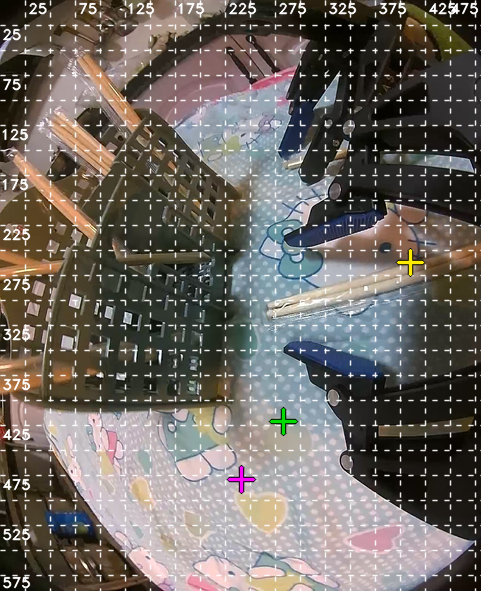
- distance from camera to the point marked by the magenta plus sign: 105 mm
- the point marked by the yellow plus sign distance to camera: 93 mm
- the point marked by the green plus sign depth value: 108 mm
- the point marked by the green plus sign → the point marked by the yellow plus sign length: 109 mm
